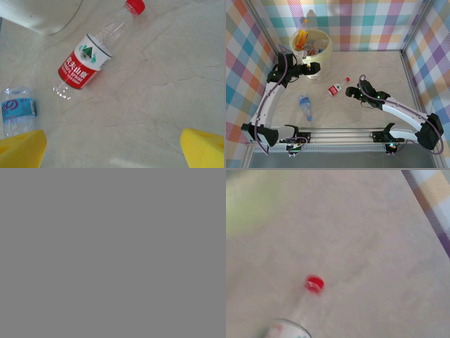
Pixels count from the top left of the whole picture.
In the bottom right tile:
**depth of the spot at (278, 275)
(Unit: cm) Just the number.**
46.2

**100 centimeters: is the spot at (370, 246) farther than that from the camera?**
nope

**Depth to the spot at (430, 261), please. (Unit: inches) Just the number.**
28.8

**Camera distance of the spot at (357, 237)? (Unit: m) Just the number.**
0.613

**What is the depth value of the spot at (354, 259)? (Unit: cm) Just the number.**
58.0

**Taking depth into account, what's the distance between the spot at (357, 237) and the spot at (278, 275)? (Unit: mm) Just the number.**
223

